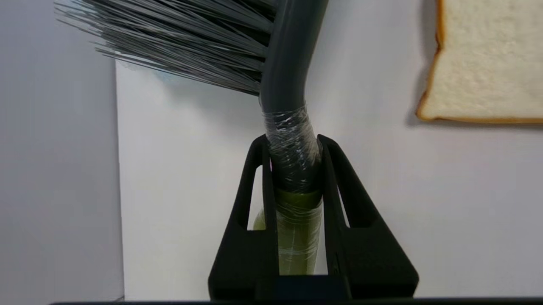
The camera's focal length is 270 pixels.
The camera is 194 mm above the work surface.
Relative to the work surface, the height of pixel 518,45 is 17 mm.
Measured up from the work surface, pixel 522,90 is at 17 mm.
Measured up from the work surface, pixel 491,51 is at 18 mm.
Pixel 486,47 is 18 mm above the work surface.
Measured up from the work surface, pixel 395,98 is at 0 mm.
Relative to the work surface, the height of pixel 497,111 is 18 mm.
